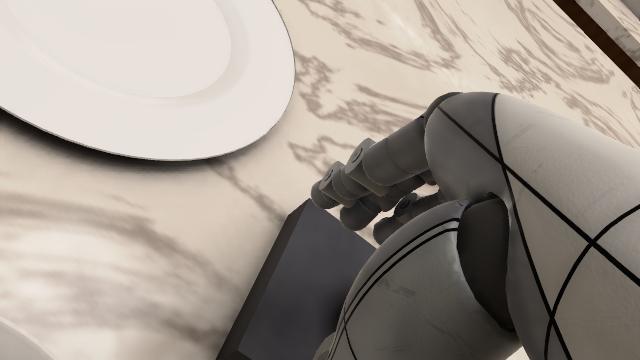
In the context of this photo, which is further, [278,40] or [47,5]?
[278,40]

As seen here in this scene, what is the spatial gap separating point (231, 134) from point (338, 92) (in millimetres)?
160

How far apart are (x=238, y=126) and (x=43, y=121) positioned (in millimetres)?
127

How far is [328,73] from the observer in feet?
1.55

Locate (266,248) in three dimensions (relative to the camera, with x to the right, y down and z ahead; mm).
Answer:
(-38, 48, 330)

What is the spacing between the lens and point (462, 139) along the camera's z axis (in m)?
0.11

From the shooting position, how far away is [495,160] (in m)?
0.09

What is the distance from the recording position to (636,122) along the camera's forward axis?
105.1cm

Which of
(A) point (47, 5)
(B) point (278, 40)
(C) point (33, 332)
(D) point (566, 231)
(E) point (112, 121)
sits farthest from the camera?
(B) point (278, 40)

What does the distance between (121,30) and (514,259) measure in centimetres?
34.4

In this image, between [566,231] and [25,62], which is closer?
[566,231]

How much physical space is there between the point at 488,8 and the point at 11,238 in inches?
32.95

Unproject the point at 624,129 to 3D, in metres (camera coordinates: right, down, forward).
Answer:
(0.628, -0.104, 0.971)

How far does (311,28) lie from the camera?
49.5cm

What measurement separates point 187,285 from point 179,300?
11 mm

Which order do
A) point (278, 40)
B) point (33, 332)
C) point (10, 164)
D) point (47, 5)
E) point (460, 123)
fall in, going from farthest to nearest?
point (278, 40) > point (47, 5) > point (10, 164) > point (33, 332) > point (460, 123)

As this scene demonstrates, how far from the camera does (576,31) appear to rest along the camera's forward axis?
1.14 meters

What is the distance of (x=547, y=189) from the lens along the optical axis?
2.97 inches

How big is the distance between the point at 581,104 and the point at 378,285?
0.95 m

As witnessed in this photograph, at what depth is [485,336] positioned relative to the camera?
0.271 ft

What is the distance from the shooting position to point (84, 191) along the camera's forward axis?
0.28 meters

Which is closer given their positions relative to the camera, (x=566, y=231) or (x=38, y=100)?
(x=566, y=231)

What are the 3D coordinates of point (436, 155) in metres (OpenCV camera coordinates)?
(0.029, -0.006, 0.116)
